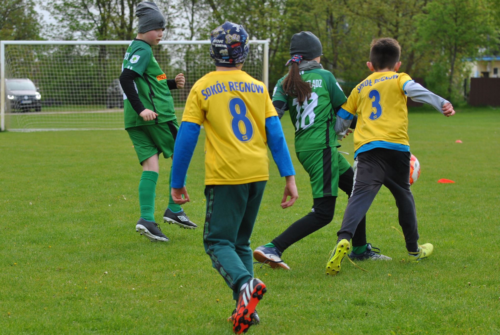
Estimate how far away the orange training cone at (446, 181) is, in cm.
1670.3
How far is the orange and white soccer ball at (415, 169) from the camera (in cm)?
1064.1
